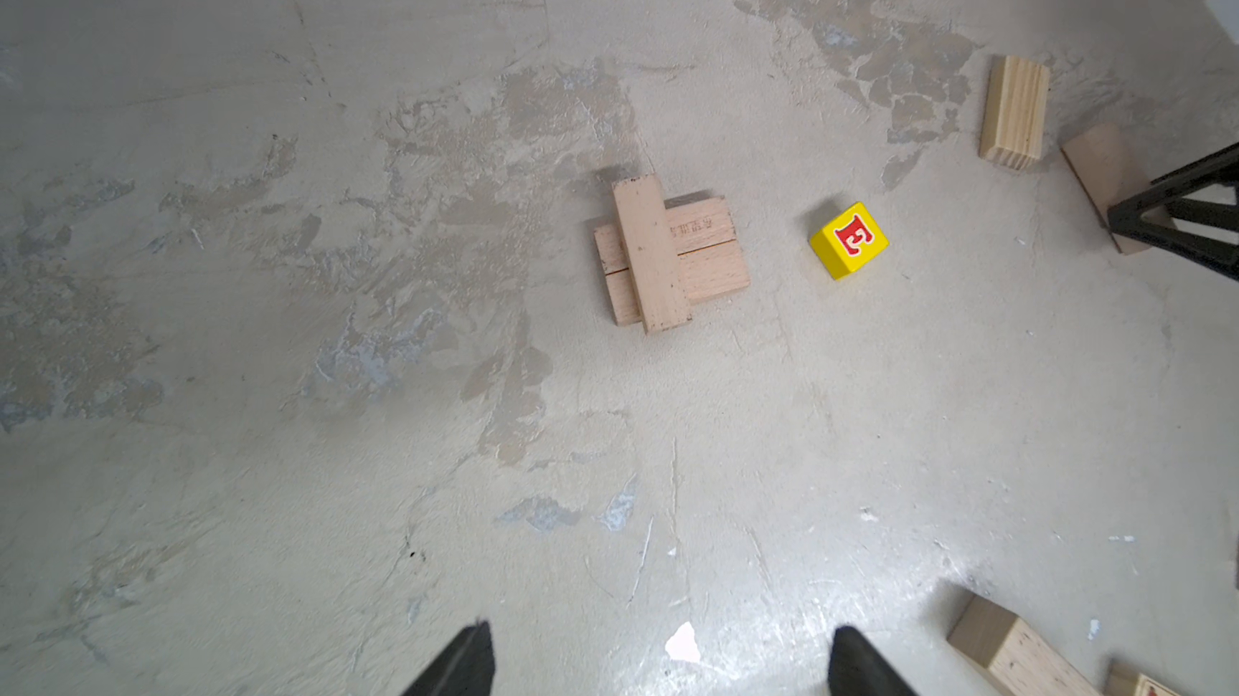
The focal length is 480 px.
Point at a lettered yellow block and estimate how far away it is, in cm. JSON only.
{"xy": [849, 243], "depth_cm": 26.4}
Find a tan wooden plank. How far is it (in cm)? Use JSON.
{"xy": [638, 195], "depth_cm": 24.8}
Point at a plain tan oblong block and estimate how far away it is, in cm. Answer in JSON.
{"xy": [1026, 670], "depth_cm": 23.0}
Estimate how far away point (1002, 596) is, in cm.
26.3
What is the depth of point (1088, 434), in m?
0.281
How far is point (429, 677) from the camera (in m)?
0.076
